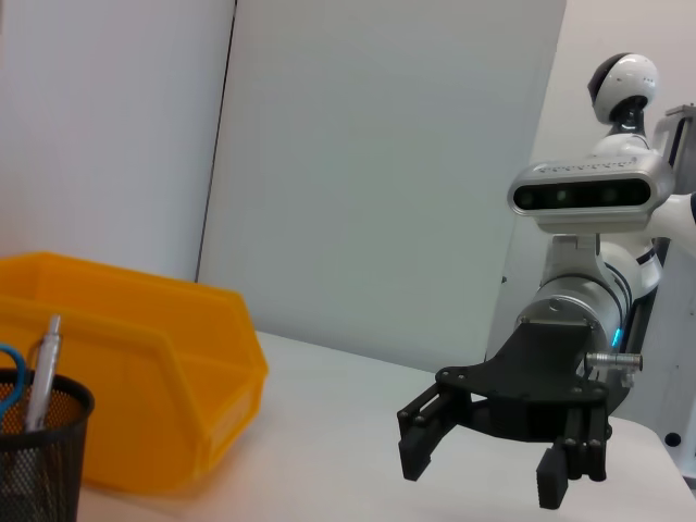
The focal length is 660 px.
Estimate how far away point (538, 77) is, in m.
0.76
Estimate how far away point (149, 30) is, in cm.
65.4
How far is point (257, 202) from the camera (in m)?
0.85
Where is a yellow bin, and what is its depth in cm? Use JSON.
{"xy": [132, 371], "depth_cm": 42.1}
